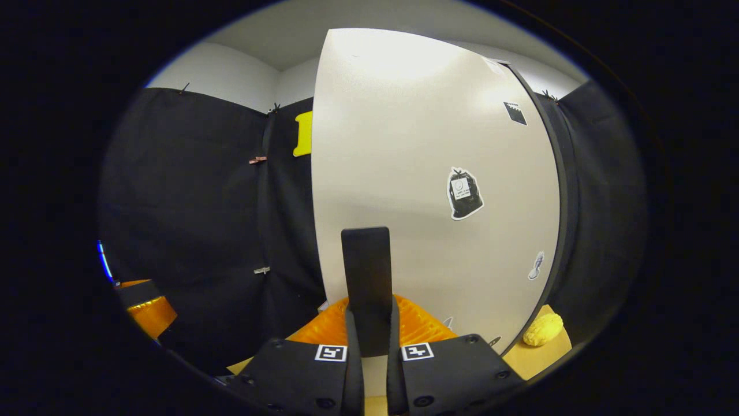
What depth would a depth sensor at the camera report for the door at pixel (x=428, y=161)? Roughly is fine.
150 millimeters.
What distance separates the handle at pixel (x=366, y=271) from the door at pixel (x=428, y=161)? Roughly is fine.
113 millimeters.
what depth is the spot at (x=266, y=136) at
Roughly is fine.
842 millimeters.
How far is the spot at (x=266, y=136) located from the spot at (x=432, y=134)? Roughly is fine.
1028 millimeters.
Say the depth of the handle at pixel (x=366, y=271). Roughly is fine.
106 millimeters.
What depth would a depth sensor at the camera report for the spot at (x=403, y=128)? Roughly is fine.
154 millimeters.
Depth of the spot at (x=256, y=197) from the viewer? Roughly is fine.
793 millimeters.
